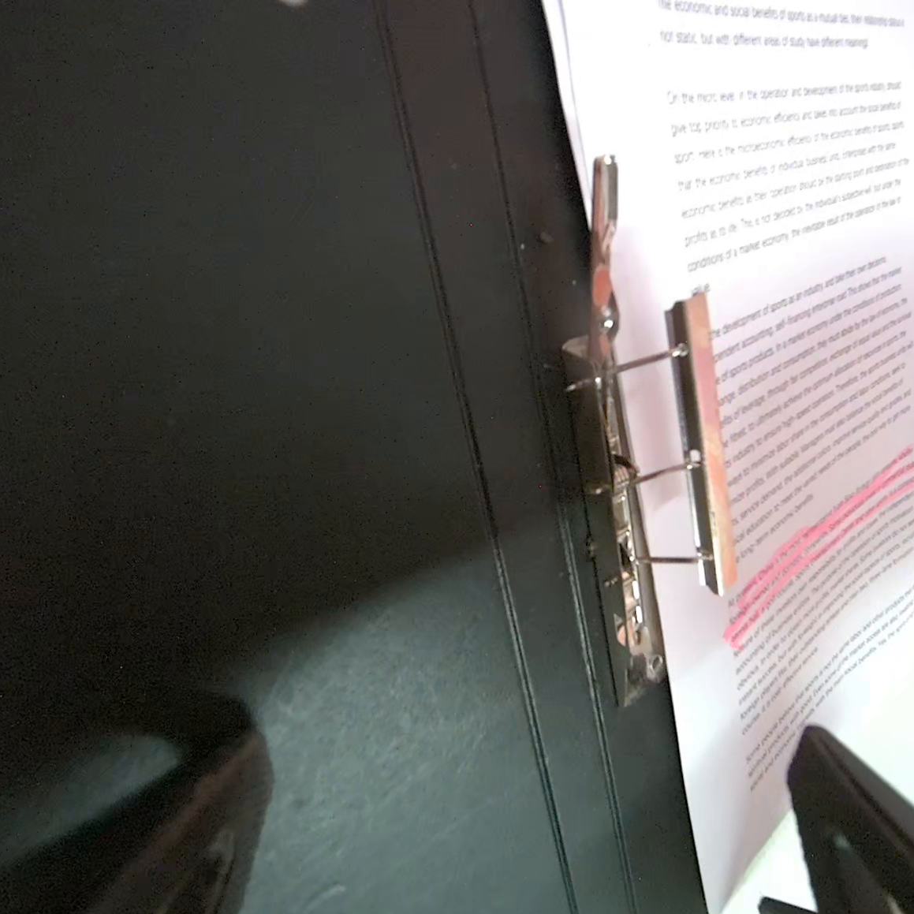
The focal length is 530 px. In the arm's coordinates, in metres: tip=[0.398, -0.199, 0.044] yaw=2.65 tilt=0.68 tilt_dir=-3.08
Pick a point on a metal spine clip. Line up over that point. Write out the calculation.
Metal spine clip: pixel (619, 540)
Spot straight below the gripper: (437, 693)
Offset right in the image: about 0.054 m
Offset up in the image: about 0.026 m
Image right, in the arm's axes = (cos(yaw), sin(yaw)) = (cos(2.65), sin(2.65)) = (-0.882, 0.472)
Image up, in the arm's axes = (-sin(yaw), cos(yaw)) = (-0.472, -0.882)
Move = offset right * image right + offset up * image up = 0.054 * (-0.882, 0.472) + 0.026 * (-0.472, -0.882) = (-0.060, 0.003) m
Goal = tip + move = (0.398, -0.199) + (-0.060, 0.003) = (0.338, -0.196) m
Distance to move = sqrt((-0.060)^2 + 0.003^2) = 0.060 m
Already lined up (within 0.02 m)? 0.060 >= 0.02, so no
